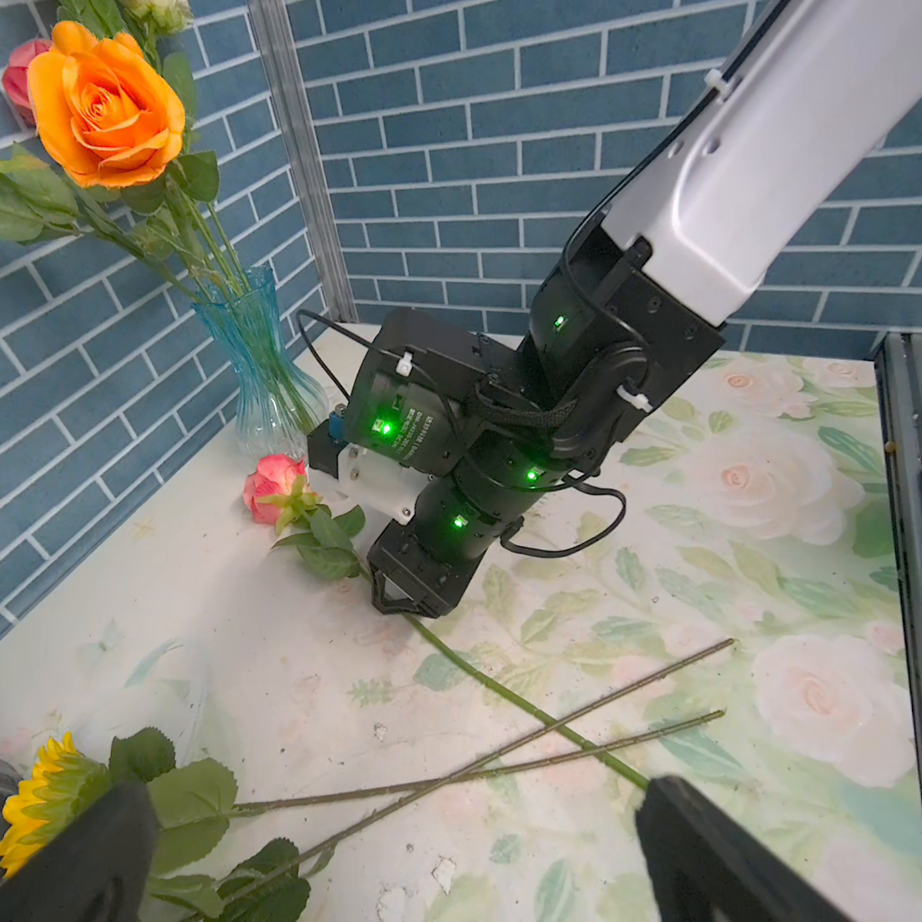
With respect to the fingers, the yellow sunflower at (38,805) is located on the left.
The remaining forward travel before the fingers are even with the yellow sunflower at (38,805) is 139 mm.
